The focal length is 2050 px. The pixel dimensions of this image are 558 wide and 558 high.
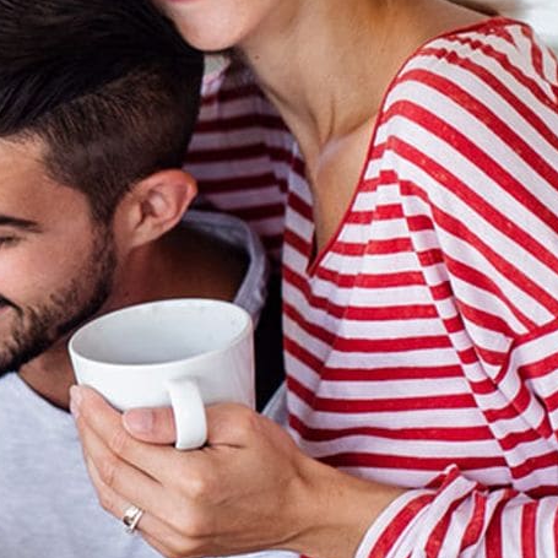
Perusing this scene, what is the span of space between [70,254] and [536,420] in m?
0.40

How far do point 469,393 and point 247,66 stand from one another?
0.37 meters

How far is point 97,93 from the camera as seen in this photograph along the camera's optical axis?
1.49 meters

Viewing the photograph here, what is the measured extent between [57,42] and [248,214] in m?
0.28

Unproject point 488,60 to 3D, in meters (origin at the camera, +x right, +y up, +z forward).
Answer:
(0.13, 0.14, 1.28)

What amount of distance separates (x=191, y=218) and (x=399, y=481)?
0.40 meters

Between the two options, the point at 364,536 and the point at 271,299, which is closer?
the point at 364,536

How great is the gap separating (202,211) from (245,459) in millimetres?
508

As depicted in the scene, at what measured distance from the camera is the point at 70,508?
1.59m

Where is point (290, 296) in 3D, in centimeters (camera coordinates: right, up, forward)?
(1, -1, 145)

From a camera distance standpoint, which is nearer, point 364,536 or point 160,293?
point 364,536

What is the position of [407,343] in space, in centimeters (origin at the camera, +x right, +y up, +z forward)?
(8, -4, 130)

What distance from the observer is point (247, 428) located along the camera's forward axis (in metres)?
1.20

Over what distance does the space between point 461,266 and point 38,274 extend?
1.25ft

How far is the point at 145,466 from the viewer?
1.20 m

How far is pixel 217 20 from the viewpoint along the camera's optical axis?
1394 millimetres

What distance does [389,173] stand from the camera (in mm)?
1265

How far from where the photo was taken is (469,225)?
1217 millimetres

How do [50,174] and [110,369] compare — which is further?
[50,174]

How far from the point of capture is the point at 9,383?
1600mm

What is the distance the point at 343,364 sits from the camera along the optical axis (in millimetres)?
1341
